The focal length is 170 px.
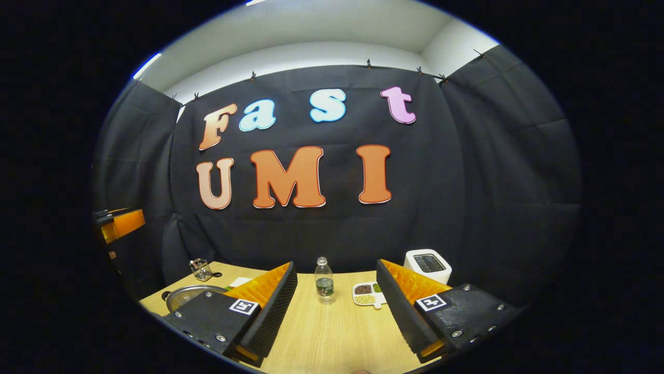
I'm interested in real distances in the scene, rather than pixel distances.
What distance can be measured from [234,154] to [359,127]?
2.205ft

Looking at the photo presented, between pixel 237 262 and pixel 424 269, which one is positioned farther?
pixel 237 262

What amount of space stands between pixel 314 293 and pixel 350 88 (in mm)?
1123

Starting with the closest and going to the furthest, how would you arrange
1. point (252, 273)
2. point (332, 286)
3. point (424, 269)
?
1. point (424, 269)
2. point (332, 286)
3. point (252, 273)

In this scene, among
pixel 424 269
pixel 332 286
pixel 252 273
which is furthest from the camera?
pixel 252 273

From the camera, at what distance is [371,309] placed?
39.4cm

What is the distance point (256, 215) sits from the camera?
2.500ft

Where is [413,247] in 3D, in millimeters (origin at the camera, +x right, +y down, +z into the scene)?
(426, 336, 756)

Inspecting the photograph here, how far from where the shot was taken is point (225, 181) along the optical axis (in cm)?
76.3

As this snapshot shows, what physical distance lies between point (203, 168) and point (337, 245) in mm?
915

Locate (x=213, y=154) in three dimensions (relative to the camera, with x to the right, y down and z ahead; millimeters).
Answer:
(-699, -242, 771)

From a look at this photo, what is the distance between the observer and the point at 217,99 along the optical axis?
0.775 meters

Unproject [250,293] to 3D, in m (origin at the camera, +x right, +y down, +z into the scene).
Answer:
(-0.055, 0.077, 0.081)

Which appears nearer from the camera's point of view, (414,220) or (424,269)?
(424,269)

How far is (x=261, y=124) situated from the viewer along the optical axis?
769mm

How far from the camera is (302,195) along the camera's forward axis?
755 millimetres

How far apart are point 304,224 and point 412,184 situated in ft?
1.865

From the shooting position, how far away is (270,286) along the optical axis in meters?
0.097

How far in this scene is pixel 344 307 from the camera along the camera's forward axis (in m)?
0.424

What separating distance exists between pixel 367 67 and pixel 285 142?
0.759m

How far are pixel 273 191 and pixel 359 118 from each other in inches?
23.07

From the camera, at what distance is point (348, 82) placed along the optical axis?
757 mm

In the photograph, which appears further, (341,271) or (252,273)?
(341,271)
